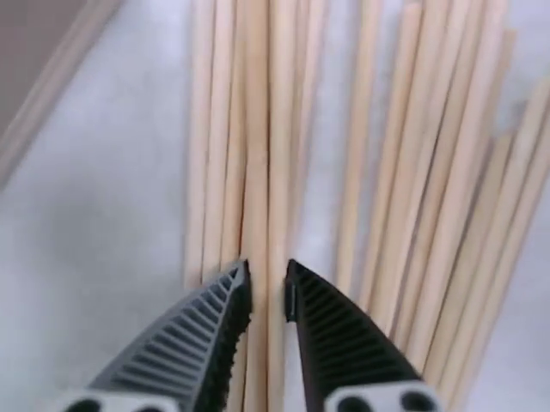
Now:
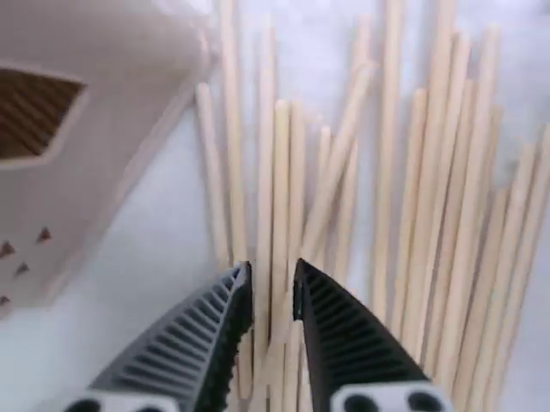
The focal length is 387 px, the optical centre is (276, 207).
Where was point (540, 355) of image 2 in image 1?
[525, 343]
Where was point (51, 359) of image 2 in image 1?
out of view
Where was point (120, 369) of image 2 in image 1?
on the gripper
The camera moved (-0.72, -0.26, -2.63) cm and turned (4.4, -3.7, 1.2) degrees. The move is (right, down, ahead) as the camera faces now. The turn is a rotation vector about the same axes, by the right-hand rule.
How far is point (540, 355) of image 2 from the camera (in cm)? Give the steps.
Match in image 1: (525, 343)
Lens distortion: small
Corrected for the turn = (525, 343) rotated by (-4.4, 3.7, -1.2) degrees = (574, 379)
Disparity in x = 574 - 540 = 34 px
Pixels from centre = 574 - 276 = 298 px
Depth = (focal length × move right - pixels from centre × move ahead) / disparity = (387 × (-0.72) - 298 × (-2.63)) / 34 = (-278.64 - (-783.74)) / 34 = 505.1 / 34 = 14.9 cm
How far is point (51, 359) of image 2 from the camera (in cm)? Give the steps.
Match in image 1: out of view, so can't triangulate
Estimated depth ≈ 18.6 cm
